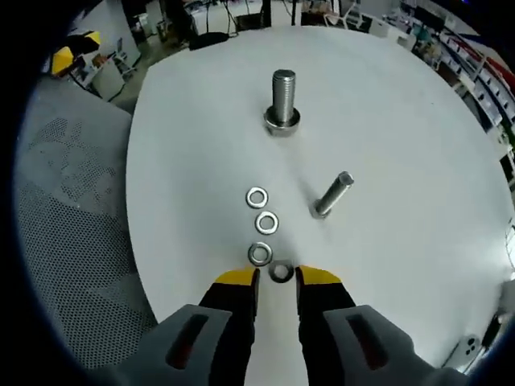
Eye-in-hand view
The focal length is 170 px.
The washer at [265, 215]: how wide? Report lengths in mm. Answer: About 19 millimetres
